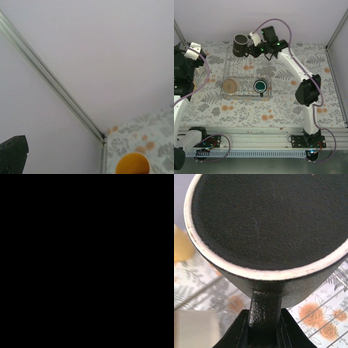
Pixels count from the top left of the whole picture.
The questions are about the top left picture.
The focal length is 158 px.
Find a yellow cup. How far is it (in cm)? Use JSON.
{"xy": [133, 165], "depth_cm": 39.3}
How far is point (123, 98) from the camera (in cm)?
58.3
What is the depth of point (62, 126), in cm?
51.1
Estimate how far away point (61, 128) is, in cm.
50.4
